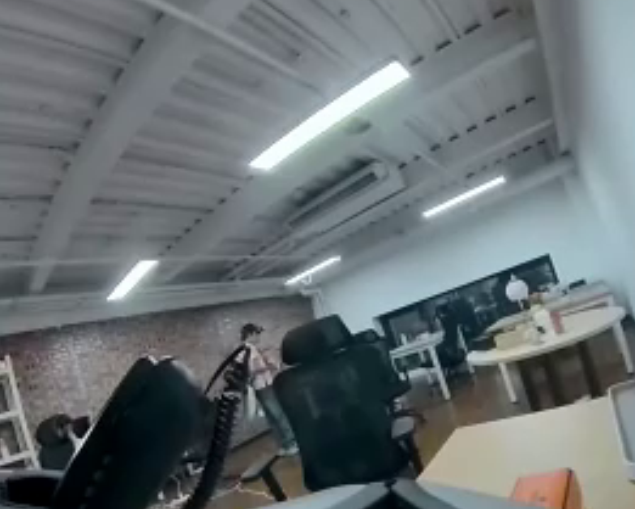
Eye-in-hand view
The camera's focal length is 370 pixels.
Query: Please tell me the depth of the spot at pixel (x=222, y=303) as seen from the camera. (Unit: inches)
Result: 206.0
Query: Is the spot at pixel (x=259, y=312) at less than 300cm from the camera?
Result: no
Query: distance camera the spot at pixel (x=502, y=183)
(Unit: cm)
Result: 426.3
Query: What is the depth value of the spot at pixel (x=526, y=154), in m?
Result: 4.250
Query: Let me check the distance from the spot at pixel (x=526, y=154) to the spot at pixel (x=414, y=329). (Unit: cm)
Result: 273.3
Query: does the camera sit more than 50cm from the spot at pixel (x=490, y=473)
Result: yes
